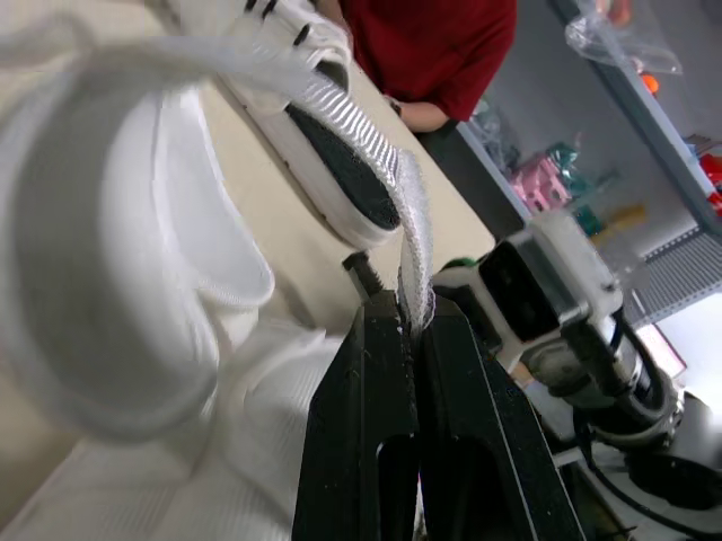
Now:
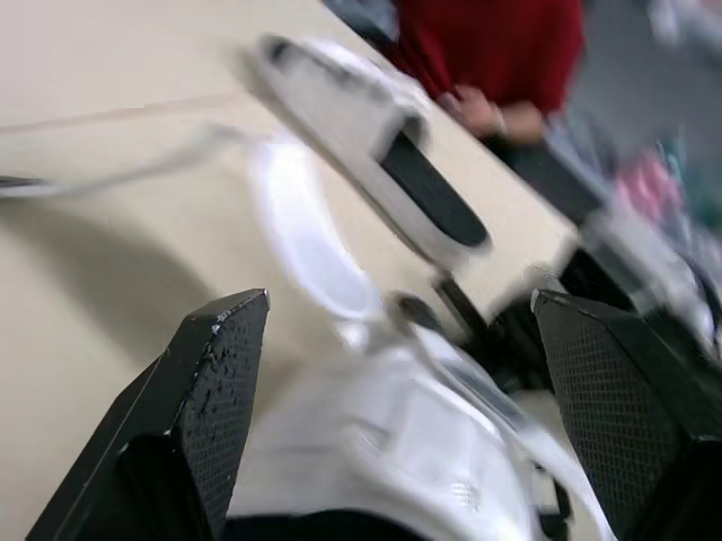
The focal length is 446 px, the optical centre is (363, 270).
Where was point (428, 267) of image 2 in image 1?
[333, 244]
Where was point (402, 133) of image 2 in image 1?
hidden
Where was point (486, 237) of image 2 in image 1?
[399, 219]
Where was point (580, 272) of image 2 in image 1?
[502, 273]
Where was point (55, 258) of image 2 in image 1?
out of view
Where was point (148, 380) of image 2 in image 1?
on the gripper
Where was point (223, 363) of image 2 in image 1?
on the gripper
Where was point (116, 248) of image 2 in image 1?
out of view
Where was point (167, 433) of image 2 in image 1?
on the gripper
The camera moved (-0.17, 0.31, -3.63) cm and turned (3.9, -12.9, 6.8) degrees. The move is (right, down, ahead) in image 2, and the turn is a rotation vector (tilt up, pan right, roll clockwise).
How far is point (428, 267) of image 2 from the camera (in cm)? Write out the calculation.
In image 1: (333, 244)
Lens distortion: small
With the camera's turn undone = (333, 244) rotated by (-3.9, 12.9, -6.8) degrees = (433, 272)
Disparity in x = 433 - 428 = 5 px, too small to triangulate
Depth by eye ~ 33.3 cm
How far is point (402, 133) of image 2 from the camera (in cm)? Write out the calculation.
In image 1: hidden, so can't triangulate
Depth by eye ~ 40.1 cm
